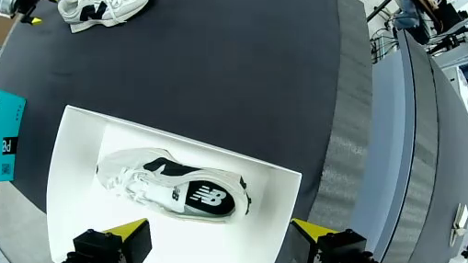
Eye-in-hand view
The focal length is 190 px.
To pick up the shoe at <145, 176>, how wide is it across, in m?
0.084 meters

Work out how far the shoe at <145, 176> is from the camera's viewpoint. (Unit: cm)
29.0 centimeters

